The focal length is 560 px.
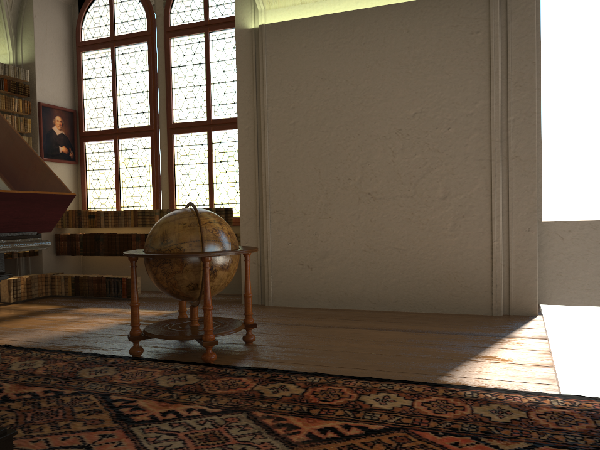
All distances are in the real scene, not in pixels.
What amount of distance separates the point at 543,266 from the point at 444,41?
3274 millimetres

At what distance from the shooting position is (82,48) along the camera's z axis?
10.2 meters

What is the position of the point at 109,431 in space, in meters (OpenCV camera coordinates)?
(-1.14, 1.23, 3.30)

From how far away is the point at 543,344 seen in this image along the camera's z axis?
5.29 metres

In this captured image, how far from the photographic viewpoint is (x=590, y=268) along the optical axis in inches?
289

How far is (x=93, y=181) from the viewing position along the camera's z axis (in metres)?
10.3

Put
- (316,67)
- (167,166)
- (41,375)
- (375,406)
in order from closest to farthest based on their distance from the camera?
1. (375,406)
2. (41,375)
3. (316,67)
4. (167,166)

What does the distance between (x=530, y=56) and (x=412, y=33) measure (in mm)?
1460

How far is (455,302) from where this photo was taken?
23.0 ft

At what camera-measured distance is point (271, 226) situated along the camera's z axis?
7.92 metres

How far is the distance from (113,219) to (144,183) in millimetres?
915

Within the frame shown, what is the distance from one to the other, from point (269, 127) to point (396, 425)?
536cm

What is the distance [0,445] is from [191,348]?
8.94ft

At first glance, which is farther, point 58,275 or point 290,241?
point 58,275

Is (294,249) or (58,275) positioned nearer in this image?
(294,249)

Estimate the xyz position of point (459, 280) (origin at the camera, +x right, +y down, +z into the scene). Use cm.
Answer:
(200, 70, 699)

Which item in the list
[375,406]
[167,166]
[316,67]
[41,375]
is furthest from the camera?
[167,166]

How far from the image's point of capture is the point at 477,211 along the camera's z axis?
22.6ft

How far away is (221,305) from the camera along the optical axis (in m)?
8.12

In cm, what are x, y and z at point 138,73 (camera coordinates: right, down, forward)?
(-285, -267, 986)

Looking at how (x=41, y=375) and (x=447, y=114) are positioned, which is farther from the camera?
(x=447, y=114)

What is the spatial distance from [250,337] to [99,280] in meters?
4.37

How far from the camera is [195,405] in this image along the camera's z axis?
3712 millimetres
